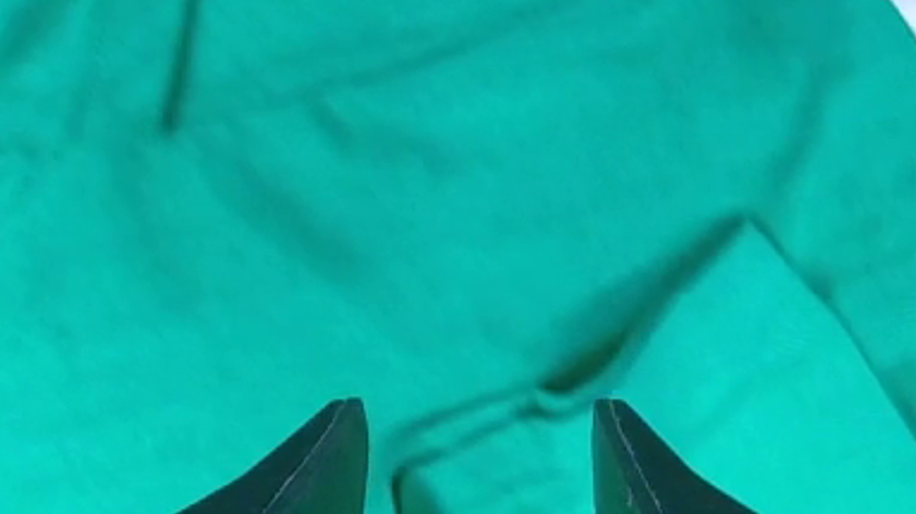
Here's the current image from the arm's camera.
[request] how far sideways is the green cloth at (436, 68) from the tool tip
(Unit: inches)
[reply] It comes to 0.4 inches left.
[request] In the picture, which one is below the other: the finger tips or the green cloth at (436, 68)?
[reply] In the picture, the finger tips are below the green cloth at (436, 68).
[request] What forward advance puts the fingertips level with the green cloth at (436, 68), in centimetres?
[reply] The green cloth at (436, 68) is 9.2 centimetres ahead.
